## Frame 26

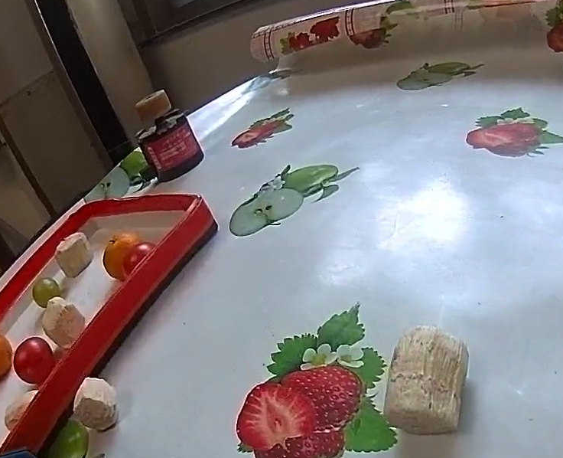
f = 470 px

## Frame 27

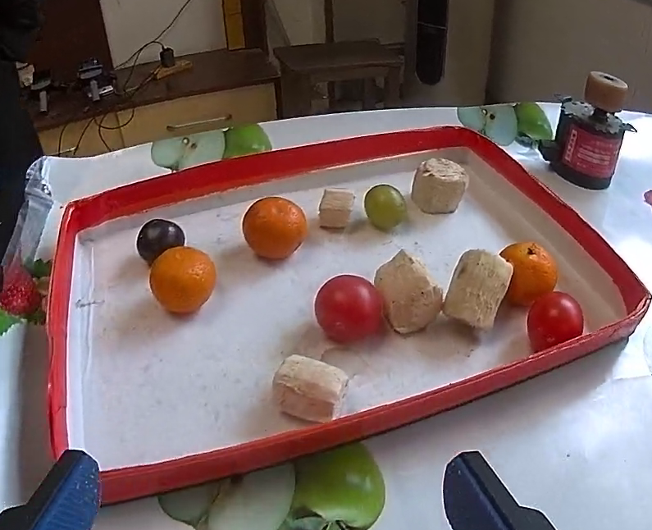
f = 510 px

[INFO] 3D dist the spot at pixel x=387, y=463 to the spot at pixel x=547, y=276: 13 centimetres
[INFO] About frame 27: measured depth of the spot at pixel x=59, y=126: 155 centimetres
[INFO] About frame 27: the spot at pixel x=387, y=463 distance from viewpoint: 20 centimetres
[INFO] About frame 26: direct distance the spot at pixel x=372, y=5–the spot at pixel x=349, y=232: 37 centimetres
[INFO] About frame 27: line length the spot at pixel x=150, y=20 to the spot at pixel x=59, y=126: 62 centimetres
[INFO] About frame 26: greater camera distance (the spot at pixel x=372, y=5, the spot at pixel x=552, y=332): the spot at pixel x=372, y=5
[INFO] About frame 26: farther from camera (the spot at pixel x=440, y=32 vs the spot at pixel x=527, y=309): the spot at pixel x=440, y=32
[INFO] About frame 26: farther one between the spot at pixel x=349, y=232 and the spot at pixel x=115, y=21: the spot at pixel x=115, y=21
